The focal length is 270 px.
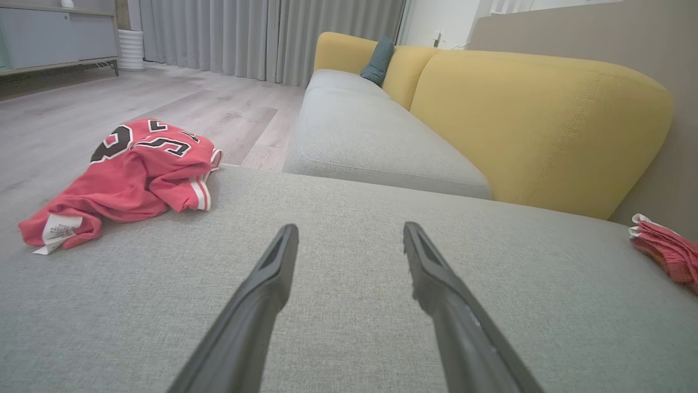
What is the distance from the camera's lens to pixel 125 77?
228.0 cm

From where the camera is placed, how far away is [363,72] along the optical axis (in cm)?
233.7

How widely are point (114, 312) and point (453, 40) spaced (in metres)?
2.245

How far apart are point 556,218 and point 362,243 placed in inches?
16.85

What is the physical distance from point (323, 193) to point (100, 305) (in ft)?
0.925

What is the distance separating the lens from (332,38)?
8.169 feet

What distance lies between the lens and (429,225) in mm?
374

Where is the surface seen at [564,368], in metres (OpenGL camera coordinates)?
(0.188, -0.140, -0.223)

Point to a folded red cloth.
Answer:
[667, 248]

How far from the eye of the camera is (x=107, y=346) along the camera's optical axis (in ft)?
0.582

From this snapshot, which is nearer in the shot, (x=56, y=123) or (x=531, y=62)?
(x=531, y=62)

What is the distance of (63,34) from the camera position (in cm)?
166.8

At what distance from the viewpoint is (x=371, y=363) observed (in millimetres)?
201

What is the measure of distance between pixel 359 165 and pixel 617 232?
54.6 cm

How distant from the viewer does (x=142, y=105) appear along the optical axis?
1739 mm

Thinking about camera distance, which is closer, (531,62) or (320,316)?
(320,316)

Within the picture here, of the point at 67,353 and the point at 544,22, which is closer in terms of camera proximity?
the point at 67,353

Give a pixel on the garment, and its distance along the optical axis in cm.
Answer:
(128, 179), 28.5 cm

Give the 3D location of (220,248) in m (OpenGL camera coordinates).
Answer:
(-0.132, -0.040, -0.273)
